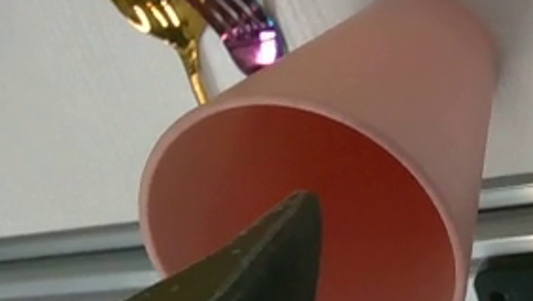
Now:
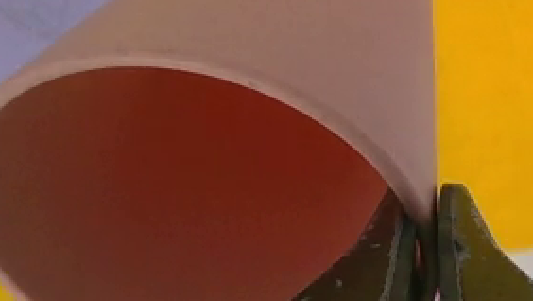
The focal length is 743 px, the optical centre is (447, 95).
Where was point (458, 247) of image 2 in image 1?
on the gripper
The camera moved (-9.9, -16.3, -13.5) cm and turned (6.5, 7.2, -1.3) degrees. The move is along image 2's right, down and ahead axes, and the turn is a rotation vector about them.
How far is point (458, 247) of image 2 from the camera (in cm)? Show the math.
Same point in image 1: it moves with the camera, so can't triangulate
Estimated depth ~ 10.7 cm
